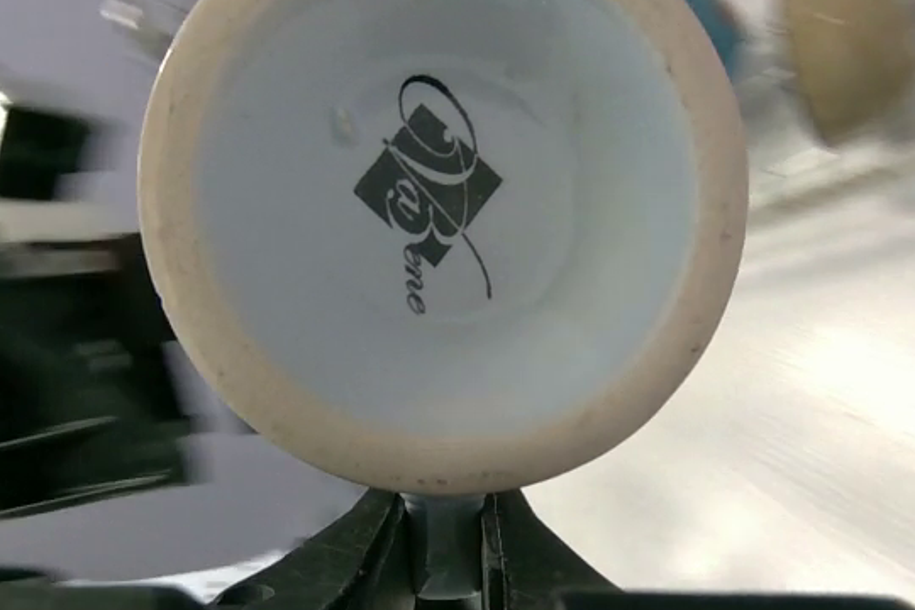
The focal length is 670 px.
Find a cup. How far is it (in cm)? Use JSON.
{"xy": [444, 212], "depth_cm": 9.3}
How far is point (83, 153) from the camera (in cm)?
27.4
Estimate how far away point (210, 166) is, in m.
0.084
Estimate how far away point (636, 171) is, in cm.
9.2
